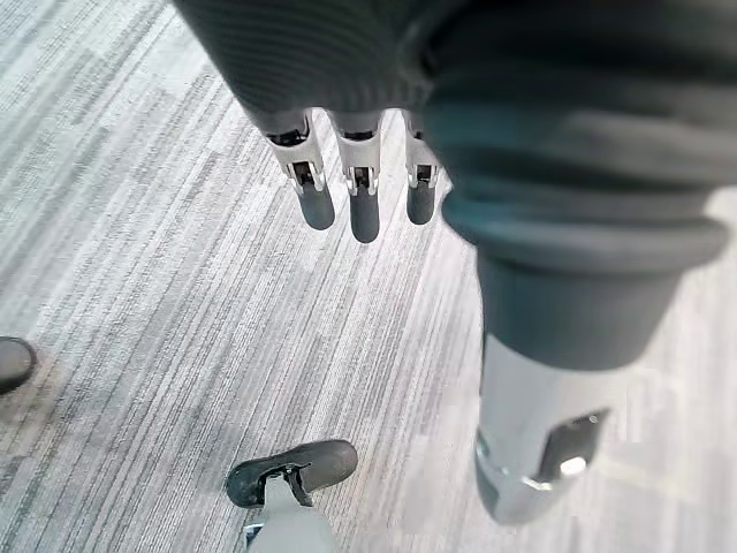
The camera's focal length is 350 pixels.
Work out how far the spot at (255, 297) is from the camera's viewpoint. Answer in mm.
536 mm.

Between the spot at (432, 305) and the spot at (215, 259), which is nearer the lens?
The spot at (215, 259).

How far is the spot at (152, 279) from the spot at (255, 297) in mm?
141 mm.

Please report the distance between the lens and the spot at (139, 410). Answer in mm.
466 mm.

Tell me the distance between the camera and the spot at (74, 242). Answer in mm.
474 mm.

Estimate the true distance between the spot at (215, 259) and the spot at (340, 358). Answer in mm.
247 mm.

